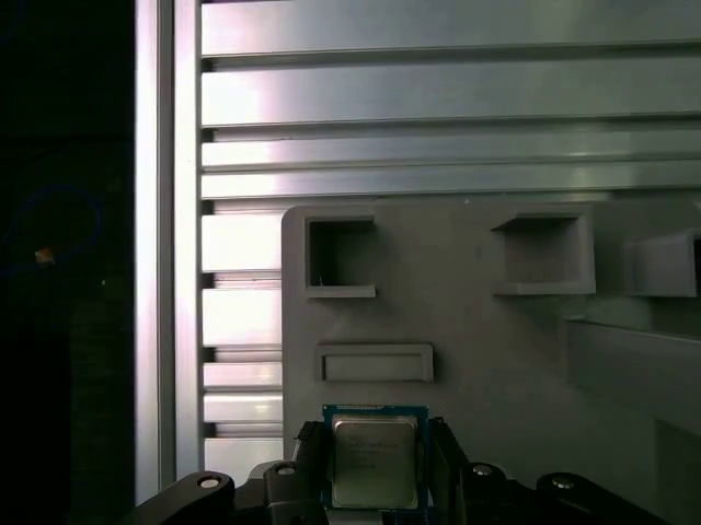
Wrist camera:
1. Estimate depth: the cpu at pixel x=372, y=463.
14.3cm
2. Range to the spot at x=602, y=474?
21.6cm
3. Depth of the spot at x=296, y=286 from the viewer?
22.6cm
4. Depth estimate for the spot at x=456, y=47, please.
23.6cm
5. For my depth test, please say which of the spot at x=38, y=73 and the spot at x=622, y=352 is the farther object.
the spot at x=38, y=73
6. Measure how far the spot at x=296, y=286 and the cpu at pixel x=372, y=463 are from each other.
10.5cm
